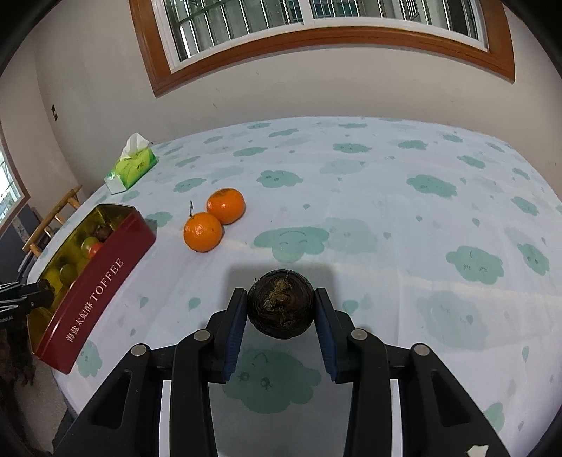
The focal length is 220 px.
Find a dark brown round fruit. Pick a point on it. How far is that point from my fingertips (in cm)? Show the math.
Where the fingertips would meet: at (281, 298), depth ≈ 12.9 cm
Dark brown round fruit: at (281, 298), depth ≈ 10.5 cm
Forward = object depth - fingertip depth = 10.5 - 12.9 = -2.4 cm
Right of the fingertips ≈ 0.0 cm
Down from the fingertips ≈ -0.7 cm
Total distance = sqrt(forward^2 + right^2 + down^2) = sqrt((-2.4)^2 + 0.0^2 + (-0.7)^2) = 2.5 cm
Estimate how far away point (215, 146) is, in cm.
45.7
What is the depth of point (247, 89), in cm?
66.5
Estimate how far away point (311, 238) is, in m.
0.20
